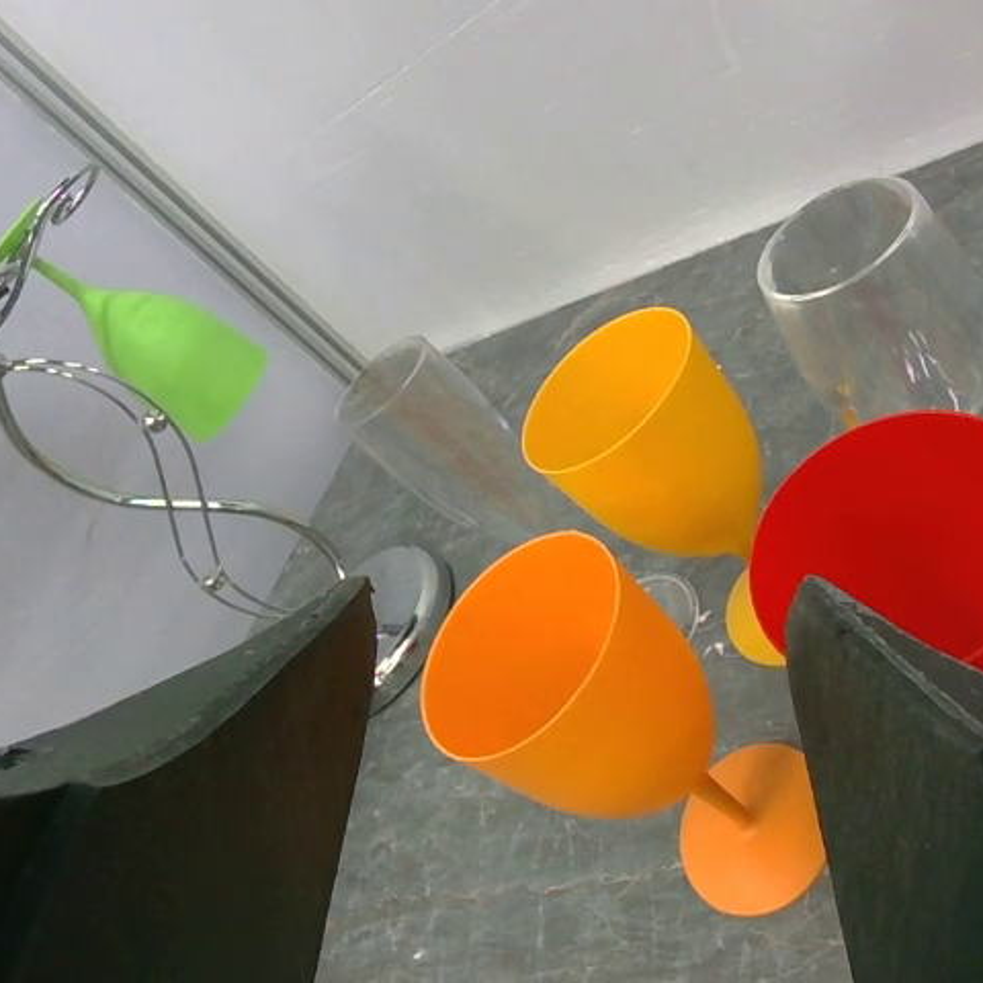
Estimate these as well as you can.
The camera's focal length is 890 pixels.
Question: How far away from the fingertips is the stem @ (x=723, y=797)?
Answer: 24.2 centimetres in a straight line.

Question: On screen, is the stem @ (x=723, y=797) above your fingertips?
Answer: No.

